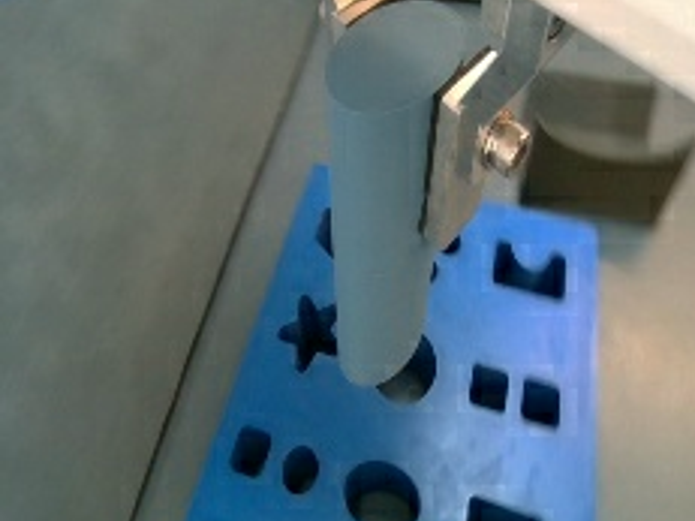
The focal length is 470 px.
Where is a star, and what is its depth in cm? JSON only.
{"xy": [311, 332], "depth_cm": 34.9}
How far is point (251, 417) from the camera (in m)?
0.302
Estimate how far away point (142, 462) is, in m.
0.333
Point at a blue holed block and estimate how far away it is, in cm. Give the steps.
Pixel: (449, 501)
Edges: (241, 371), (593, 452)
Size in the image = √((593 - 241)² + (452 - 371)²) = 361 px
True size ≈ 22.5 cm
Distance = focal length × true size / size in the image = 470 × 22.5 / 361 = 29.3 cm
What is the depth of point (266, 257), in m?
0.417
